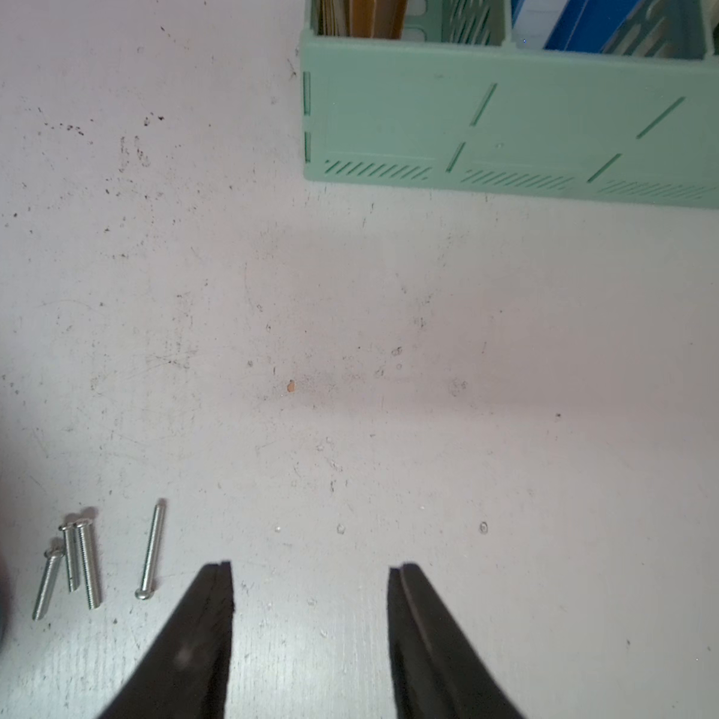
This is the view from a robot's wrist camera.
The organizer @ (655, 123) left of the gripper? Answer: No
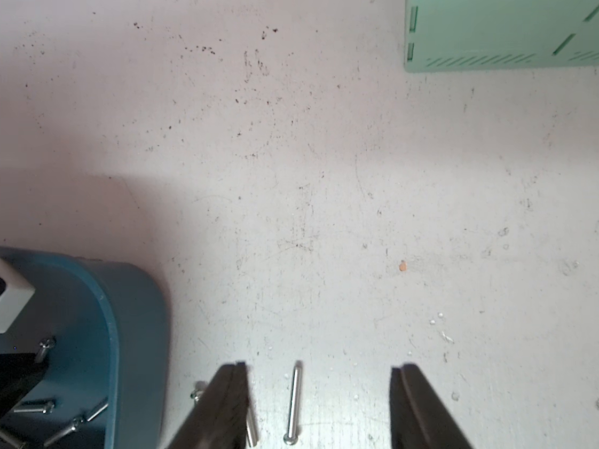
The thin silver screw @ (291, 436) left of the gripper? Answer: Yes
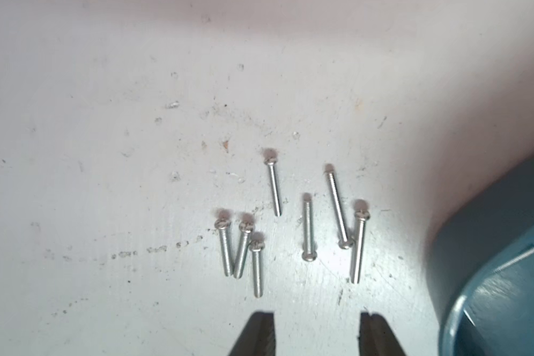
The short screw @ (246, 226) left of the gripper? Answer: Yes
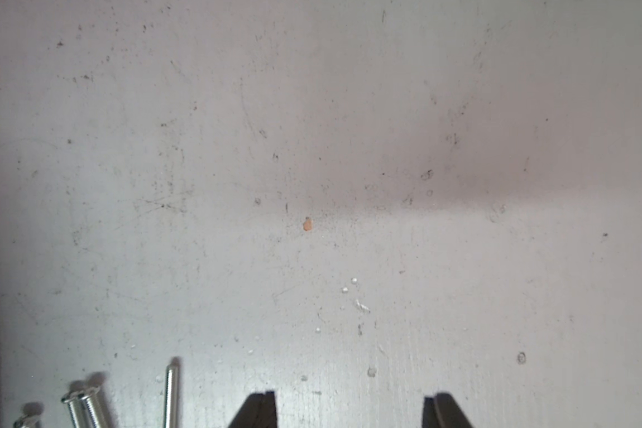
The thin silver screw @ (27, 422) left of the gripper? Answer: Yes
